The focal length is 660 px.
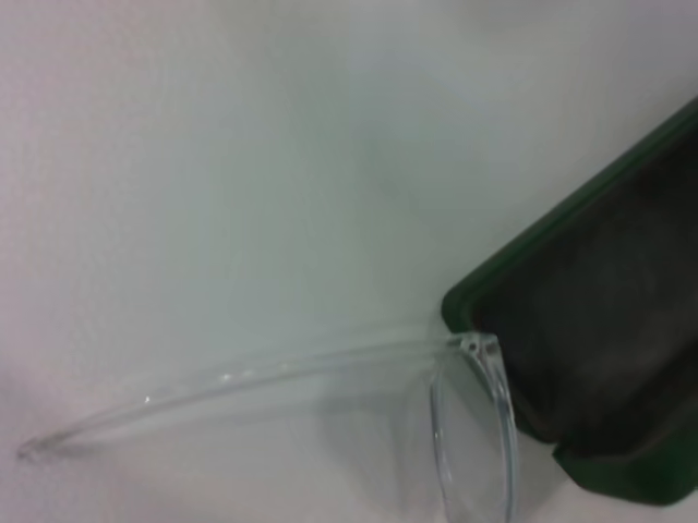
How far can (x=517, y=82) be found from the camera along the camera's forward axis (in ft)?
0.83

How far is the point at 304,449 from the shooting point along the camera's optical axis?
237mm

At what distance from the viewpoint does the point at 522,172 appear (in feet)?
0.84

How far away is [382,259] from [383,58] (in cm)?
7.3

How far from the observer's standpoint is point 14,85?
0.21 meters

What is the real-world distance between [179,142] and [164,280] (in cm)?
4.7

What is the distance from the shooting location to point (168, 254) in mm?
224

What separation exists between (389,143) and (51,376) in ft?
0.46

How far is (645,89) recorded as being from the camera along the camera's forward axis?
27.0cm

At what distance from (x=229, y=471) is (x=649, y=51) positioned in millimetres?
229

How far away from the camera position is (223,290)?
0.753ft

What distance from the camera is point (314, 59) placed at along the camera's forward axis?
234 mm

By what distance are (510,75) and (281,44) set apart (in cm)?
8.8

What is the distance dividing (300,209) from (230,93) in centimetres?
4.6

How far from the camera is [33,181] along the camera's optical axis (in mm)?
212

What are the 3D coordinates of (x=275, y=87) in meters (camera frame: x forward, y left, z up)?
(0.231, 0.028, 0.061)

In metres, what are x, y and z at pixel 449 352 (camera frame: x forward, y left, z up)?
(0.250, -0.035, -0.034)

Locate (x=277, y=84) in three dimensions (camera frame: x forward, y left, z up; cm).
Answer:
(23.1, 2.8, 6.3)
